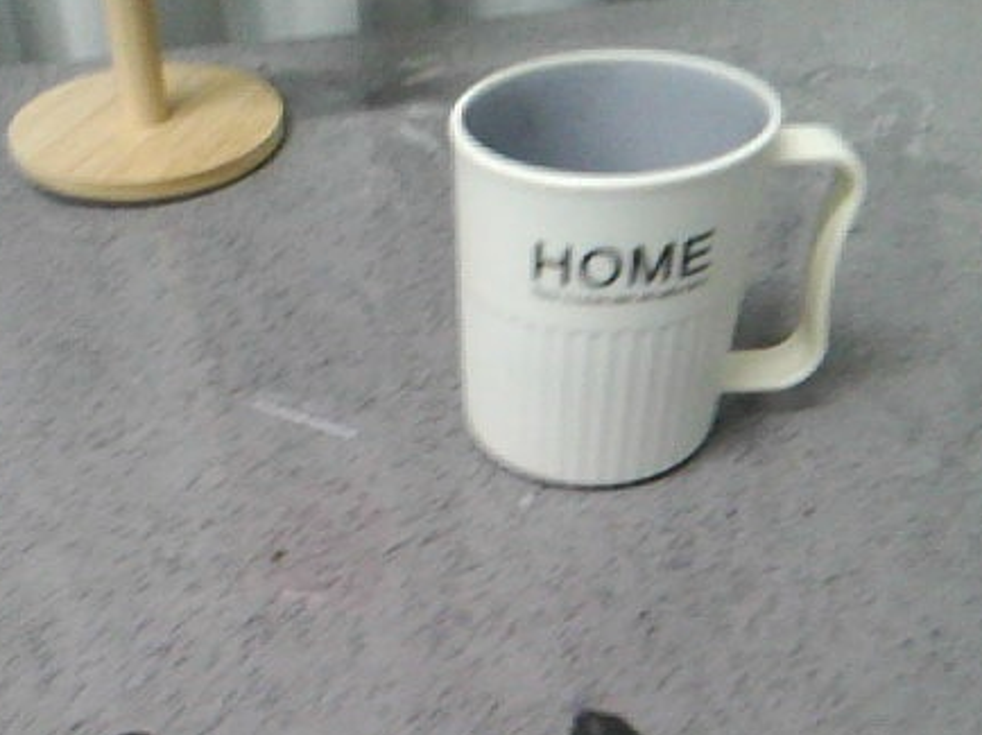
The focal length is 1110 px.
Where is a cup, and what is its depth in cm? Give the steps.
Location: (557, 130)
Edges: (652, 50), (671, 466)
Size in pixels = √((671 − 652)² + (466 − 50)²) = 416 px
Actual size ≈ 11.8 cm
Depth = focal length × actual size ÷ size in pixels = 1110 × 11.8 ÷ 416 = 31.5 cm
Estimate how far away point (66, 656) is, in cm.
29.3
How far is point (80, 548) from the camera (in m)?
0.324
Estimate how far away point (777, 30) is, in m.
0.588
